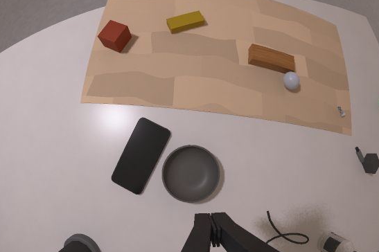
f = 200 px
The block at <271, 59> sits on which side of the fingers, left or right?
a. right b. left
a
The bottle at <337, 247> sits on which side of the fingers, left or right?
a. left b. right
b
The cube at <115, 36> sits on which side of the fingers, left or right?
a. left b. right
a
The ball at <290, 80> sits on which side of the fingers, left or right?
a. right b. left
a
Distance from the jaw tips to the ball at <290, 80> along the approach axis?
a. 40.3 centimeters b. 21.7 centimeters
b
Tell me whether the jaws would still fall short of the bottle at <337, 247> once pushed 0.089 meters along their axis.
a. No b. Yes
b
